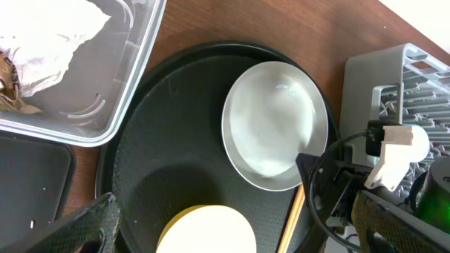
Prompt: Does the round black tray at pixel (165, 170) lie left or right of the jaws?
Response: In the photo, the round black tray at pixel (165, 170) is found to the left of the gripper.

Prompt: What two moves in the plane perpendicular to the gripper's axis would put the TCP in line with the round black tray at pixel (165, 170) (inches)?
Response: In the gripper's frame, pointing the fingers straight at the round black tray at pixel (165, 170) calls for a shift of 3.5 inches left and 4.4 inches down.

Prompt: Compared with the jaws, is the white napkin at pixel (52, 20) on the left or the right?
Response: The white napkin at pixel (52, 20) is positioned to the gripper's left.

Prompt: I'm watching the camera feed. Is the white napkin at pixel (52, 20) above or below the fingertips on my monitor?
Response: In the picture, the white napkin at pixel (52, 20) is above the fingertips.

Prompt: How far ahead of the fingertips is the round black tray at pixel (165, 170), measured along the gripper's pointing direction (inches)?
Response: Counting only the direction the gripper points, the round black tray at pixel (165, 170) is ahead of the jaw tips by 6.5 inches.

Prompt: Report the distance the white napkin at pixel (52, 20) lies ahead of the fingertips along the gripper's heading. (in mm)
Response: To be level with the white napkin at pixel (52, 20), the gripper must still advance 171 millimeters.

